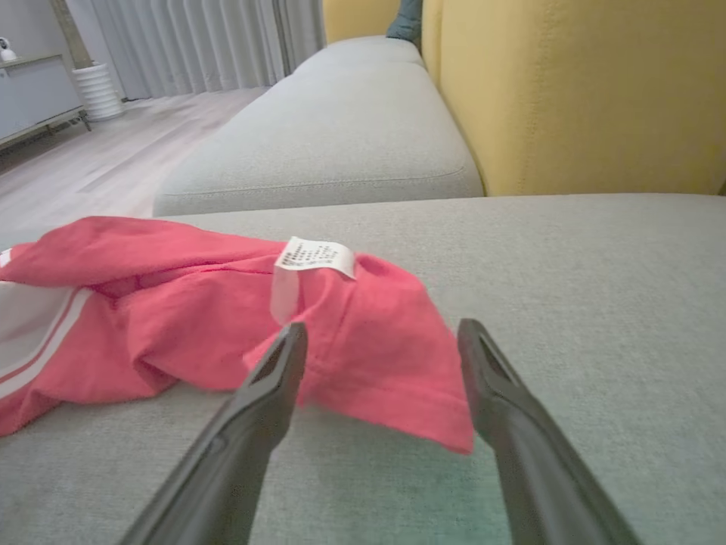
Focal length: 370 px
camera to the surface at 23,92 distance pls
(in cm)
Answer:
Maybe 228 centimetres.
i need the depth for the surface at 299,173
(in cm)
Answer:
Somewhere near 61 centimetres.
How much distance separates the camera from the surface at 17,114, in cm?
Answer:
Close to 223 centimetres.
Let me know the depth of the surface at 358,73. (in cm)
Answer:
Close to 123 centimetres.
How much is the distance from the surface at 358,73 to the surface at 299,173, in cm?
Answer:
approx 79 centimetres
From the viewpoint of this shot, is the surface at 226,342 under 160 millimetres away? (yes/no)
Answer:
No
